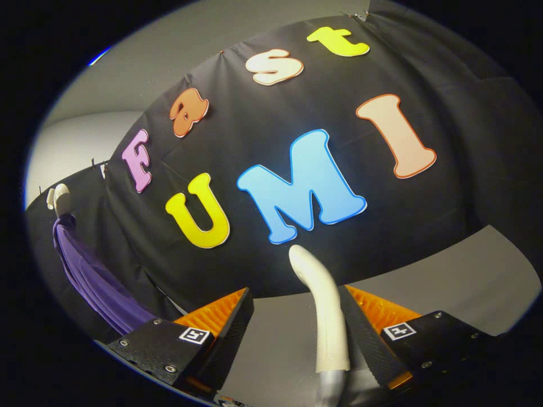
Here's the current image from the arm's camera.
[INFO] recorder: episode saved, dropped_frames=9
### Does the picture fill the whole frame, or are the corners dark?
The corners are dark, as the wide fisheye view is surrounded by a black border.

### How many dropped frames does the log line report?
9 frames

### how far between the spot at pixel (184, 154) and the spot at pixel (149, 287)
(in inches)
32.2

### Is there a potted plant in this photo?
No, there isn't.

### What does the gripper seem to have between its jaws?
A pale, curved, finger-like object

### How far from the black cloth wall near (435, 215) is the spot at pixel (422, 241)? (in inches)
4.1

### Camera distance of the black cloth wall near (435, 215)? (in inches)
15.0

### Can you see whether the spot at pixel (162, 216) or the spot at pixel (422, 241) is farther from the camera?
spot at pixel (162, 216)

